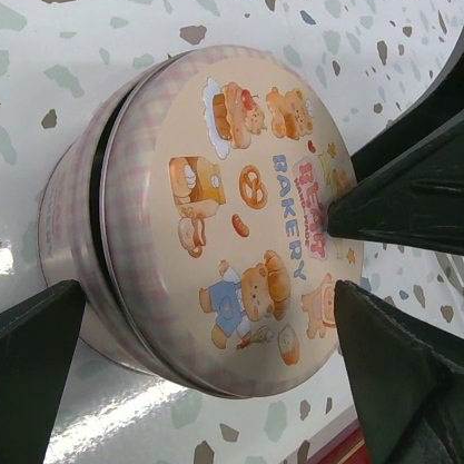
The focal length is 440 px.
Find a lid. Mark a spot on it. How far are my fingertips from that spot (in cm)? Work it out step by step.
Where the fingertips would meet: at (206, 290), depth ≈ 14.8 cm
Lid: at (227, 165), depth ≈ 14.9 cm
Ahead = object depth - fingertip depth = 14.9 - 14.8 = 0.1 cm
Right of the fingertips ≈ 0.7 cm
Down from the fingertips ≈ -4.3 cm
Straight-line distance = sqrt(ahead^2 + right^2 + down^2) = sqrt(0.1^2 + 0.7^2 + (-4.3)^2) = 4.4 cm
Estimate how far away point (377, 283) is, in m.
0.31
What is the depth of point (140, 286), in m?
0.12
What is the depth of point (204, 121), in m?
0.14
